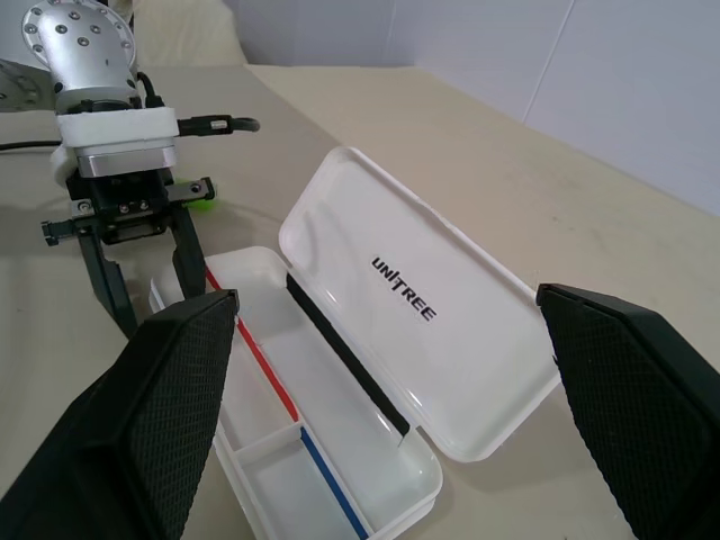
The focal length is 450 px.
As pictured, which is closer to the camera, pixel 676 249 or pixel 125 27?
pixel 125 27

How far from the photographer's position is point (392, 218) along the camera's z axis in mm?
268

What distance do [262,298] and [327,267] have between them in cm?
4.9

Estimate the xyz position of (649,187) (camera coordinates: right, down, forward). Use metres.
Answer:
(0.402, -0.111, 0.599)

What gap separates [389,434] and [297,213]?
15.9 cm

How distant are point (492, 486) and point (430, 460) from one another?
0.039 m

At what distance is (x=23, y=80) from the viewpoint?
24.2 centimetres

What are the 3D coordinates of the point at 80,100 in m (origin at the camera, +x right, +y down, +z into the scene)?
(-0.148, -0.091, 0.238)

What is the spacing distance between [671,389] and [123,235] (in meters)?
0.262

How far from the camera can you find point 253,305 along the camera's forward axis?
29.1cm

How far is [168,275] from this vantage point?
28.0 centimetres

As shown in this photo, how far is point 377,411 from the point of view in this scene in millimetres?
252

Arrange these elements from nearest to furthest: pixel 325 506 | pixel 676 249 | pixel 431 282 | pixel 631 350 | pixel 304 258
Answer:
pixel 631 350 < pixel 325 506 < pixel 431 282 < pixel 304 258 < pixel 676 249

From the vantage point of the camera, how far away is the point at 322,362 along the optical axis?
0.269 meters

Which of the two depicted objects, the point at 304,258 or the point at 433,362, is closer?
the point at 433,362

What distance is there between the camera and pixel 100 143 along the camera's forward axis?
189 mm

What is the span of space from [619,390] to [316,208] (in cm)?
24.8

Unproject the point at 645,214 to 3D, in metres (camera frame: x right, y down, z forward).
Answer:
(0.352, -0.066, 0.534)

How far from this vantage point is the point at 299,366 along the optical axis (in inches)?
10.38

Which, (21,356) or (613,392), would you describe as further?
(21,356)

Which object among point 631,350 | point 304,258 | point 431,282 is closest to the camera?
point 631,350

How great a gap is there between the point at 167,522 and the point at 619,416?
0.072m

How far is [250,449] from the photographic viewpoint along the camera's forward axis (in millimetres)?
207
